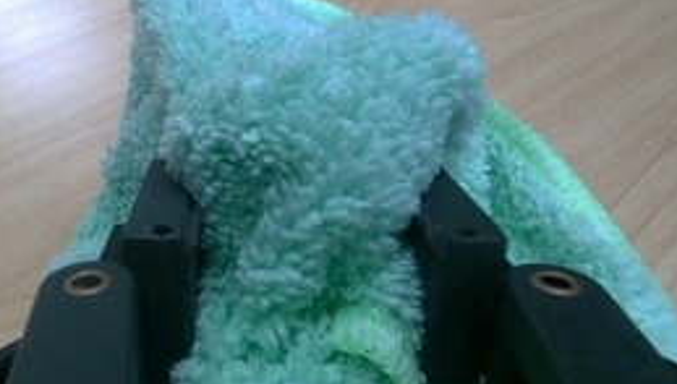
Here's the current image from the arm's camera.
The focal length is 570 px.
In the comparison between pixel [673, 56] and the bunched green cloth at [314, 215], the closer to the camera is the bunched green cloth at [314, 215].
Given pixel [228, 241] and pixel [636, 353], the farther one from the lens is pixel [228, 241].
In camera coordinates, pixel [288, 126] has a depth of 3.2 inches.
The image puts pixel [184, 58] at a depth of 3.7 inches.
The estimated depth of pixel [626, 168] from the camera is 9.6 inches.
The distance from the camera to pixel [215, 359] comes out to 3.1 inches.
